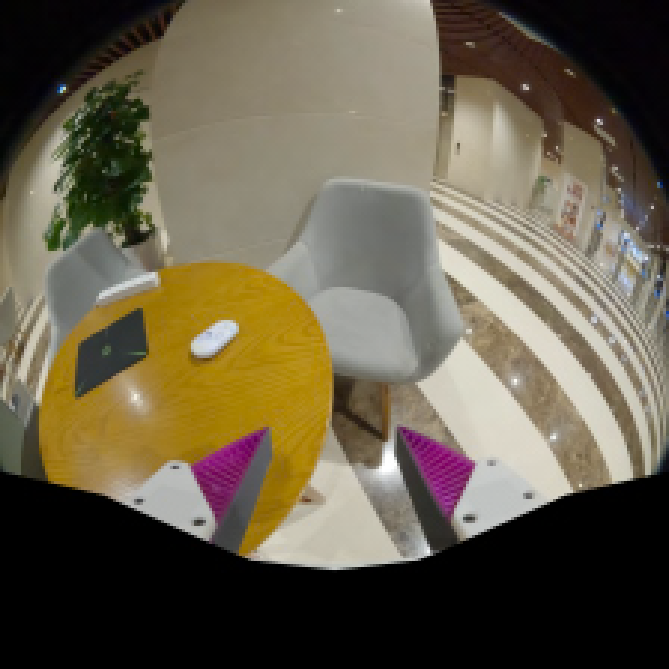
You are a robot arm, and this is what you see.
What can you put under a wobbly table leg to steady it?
A folded piece of cardboard

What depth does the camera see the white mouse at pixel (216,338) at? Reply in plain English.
The depth is 438 millimetres.

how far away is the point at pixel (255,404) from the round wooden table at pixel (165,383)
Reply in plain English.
My estimate is 181 millimetres.

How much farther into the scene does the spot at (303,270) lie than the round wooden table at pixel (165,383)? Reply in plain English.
Roughly 626 millimetres.

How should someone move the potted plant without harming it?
Lift by the pot, not the leaves

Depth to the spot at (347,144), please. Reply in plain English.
It's about 976 millimetres away.

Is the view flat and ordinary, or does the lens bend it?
Strongly curved, like a fisheye

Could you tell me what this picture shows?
A gripper with purple-lined fingers is near a wooden table holding a few small items, with grey chairs, a leafy plant and a striped shiny floor around it.

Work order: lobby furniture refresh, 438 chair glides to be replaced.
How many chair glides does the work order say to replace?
The work order calls for replacing 438 chair glides.

